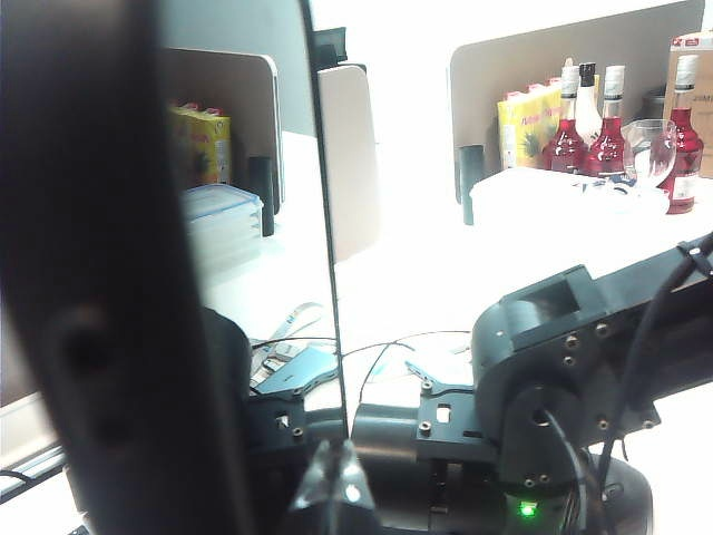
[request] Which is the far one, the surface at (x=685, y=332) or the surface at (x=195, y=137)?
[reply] surface at (x=195, y=137)
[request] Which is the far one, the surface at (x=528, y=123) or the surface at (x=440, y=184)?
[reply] surface at (x=440, y=184)
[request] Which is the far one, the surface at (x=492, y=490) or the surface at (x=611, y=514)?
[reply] surface at (x=611, y=514)
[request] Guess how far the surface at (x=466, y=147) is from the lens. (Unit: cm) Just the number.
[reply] 105.4
